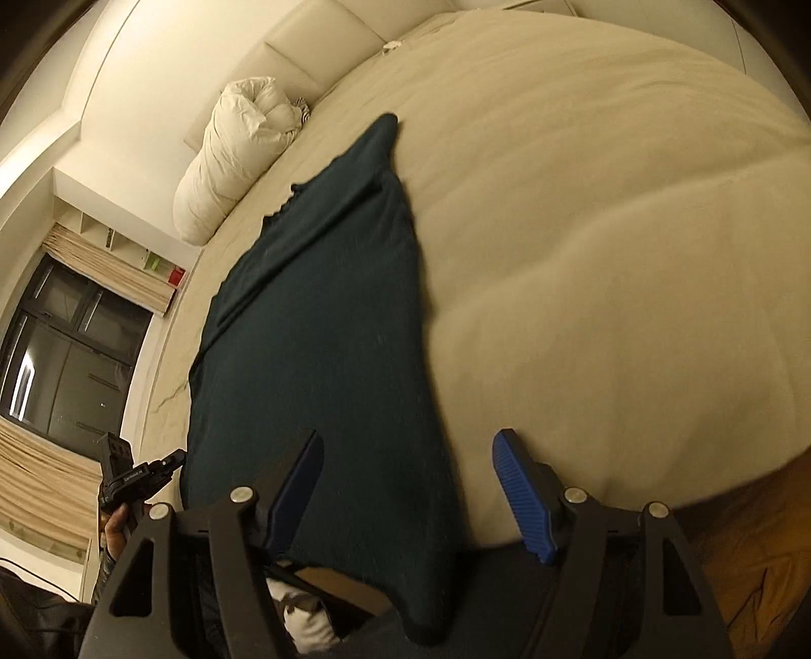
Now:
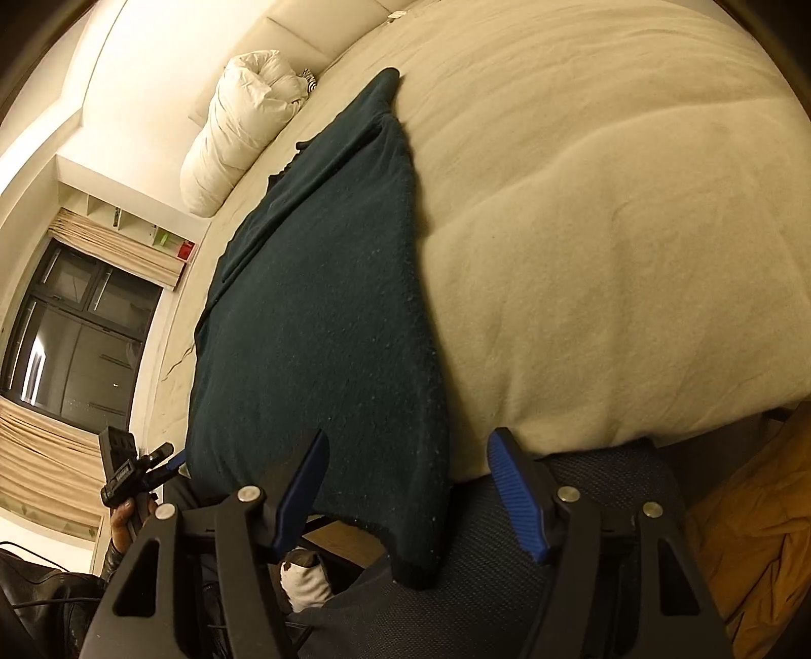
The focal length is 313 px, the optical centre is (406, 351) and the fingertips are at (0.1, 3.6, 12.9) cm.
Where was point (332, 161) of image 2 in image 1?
[330, 216]
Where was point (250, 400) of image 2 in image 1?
[250, 454]
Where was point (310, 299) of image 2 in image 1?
[312, 367]
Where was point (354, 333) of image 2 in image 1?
[359, 415]
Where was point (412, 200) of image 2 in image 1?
[417, 276]
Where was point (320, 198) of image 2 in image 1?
[318, 256]
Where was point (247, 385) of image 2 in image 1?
[247, 439]
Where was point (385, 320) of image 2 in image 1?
[392, 407]
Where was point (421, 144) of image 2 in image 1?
[424, 211]
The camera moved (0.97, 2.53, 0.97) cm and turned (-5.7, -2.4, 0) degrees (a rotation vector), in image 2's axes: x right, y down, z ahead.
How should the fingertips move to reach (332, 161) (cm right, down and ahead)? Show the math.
Match in image 1: (330, 216)
Lens distortion: too large to triangulate
Estimated depth ≈ 25.6 cm
Right of the camera ≈ -7.2 cm
Down from the camera ≈ -18.4 cm
From the fingertips = (right, down, depth) − fingertips = (-7.2, -18.4, 25.6) − (0.1, 3.6, 12.9) = (-7.3, -22.0, 12.7) cm
Between the fingers? no
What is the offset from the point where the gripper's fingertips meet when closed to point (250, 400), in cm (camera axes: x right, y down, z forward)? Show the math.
Match in image 1: (250, 454)
Lens distortion: too large to triangulate
Estimated depth ≈ 22.3 cm
Right of the camera ≈ -12.4 cm
Down from the camera ≈ 3.9 cm
From the fingertips = (right, down, depth) − fingertips = (-12.4, 3.9, 22.3) − (0.1, 3.6, 12.9) = (-12.5, 0.3, 9.4) cm
Between the fingers? no
